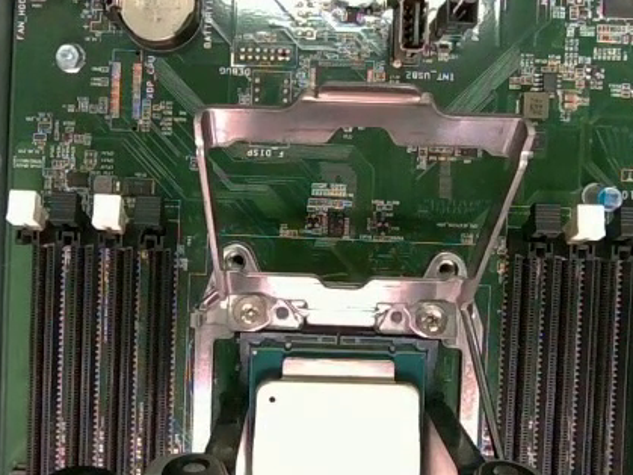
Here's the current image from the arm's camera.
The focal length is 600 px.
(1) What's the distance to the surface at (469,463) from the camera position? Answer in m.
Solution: Roughly 0.118 meters.
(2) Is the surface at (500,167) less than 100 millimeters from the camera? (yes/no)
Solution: no
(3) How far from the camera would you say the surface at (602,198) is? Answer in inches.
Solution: 6.1 inches, roughly.
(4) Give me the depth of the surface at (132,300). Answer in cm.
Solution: Roughly 15.8 centimeters from the viewpoint.
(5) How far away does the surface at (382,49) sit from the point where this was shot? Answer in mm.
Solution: Looks like 158 millimeters.
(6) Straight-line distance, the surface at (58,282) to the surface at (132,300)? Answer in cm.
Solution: They're about 2.0 centimeters apart.
